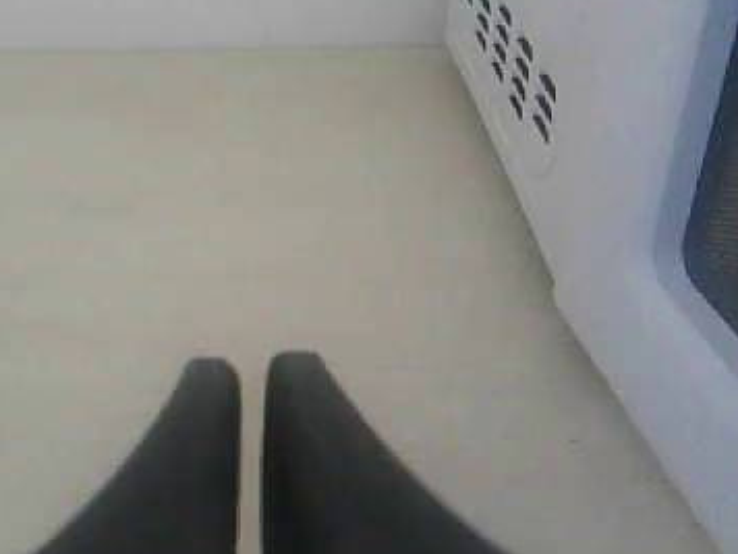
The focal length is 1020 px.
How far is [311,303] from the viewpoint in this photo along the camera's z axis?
44.2 centimetres

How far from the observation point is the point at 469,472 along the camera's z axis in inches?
14.63

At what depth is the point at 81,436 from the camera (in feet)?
1.21

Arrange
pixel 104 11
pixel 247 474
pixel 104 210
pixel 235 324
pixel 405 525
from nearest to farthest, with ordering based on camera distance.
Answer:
pixel 405 525 → pixel 247 474 → pixel 235 324 → pixel 104 210 → pixel 104 11

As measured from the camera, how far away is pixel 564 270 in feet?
1.46

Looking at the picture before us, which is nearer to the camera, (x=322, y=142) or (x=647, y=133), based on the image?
(x=647, y=133)

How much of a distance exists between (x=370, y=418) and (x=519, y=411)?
0.185 ft

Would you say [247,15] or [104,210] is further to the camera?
[247,15]

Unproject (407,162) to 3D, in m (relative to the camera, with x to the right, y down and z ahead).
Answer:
(0.020, -0.061, 0.544)

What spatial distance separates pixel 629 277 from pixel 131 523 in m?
0.33

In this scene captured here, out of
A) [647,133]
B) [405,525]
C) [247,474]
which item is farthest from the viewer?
[647,133]

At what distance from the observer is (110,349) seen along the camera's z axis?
409 millimetres

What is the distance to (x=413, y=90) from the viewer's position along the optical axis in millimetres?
615

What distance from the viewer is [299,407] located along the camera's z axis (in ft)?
0.33

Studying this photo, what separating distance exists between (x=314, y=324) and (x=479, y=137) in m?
0.19

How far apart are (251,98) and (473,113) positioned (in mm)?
129

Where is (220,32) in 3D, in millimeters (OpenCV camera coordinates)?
(-93, -155, 632)

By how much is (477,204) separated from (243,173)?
121 millimetres

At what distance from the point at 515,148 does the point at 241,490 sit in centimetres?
43.3

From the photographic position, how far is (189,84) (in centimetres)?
60.7

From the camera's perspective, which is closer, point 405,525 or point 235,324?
point 405,525

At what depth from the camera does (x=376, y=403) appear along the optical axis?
39.6 cm

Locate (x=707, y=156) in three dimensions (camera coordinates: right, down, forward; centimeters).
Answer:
(11.0, -4.0, 34.7)
